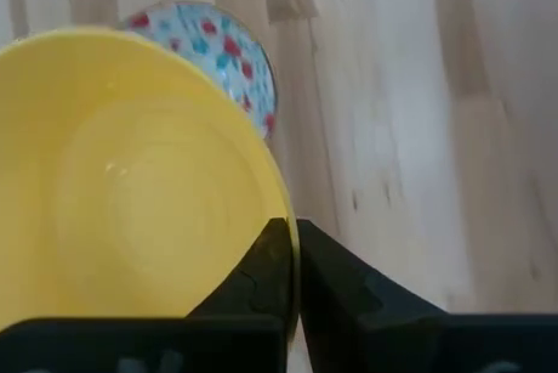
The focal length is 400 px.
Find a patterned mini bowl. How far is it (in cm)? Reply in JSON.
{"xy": [195, 29], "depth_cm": 25.9}
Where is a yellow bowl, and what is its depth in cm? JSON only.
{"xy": [101, 191], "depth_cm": 15.1}
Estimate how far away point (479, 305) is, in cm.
30.3
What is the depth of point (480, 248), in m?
0.303
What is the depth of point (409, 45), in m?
0.311
